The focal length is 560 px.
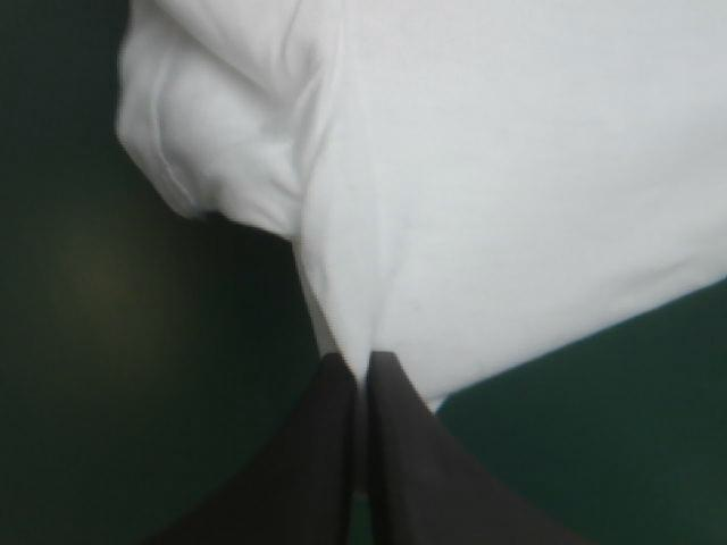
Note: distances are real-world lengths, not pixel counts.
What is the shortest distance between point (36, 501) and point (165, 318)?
0.300ft

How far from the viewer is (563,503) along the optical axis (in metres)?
0.24

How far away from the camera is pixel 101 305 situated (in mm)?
204

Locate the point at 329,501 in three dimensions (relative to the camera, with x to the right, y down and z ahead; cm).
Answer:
(-0.3, 3.1, 6.8)

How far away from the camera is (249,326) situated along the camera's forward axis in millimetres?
210

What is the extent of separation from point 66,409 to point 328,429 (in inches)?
6.64

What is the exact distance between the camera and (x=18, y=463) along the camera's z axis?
21.6cm

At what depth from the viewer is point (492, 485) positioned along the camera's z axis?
7.1 cm

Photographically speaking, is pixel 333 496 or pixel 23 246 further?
pixel 23 246

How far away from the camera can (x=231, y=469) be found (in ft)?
0.73

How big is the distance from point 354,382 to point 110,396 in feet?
0.48

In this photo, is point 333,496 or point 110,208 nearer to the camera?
point 333,496

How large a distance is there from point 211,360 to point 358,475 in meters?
0.12

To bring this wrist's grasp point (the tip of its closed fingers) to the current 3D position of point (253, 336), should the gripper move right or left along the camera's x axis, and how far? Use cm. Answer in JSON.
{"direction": "left", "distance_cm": 4.1}

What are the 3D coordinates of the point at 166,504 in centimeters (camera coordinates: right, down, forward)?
(-7.7, 10.4, 22.6)

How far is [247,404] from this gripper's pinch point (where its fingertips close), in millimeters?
112

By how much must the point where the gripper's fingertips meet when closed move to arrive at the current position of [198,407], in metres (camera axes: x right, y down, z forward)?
(-0.063, 0.031, 0.097)

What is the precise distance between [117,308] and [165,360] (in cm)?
2.6

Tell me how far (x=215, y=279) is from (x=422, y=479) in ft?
0.48

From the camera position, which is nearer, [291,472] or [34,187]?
[291,472]

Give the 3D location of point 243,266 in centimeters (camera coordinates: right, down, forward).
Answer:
(-4.2, 0.8, 20.4)

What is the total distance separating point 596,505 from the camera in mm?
239

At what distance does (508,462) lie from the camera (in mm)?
232

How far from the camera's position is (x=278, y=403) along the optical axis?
219 millimetres

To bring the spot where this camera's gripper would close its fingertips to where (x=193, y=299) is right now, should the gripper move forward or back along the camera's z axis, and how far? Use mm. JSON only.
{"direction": "forward", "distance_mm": 86}
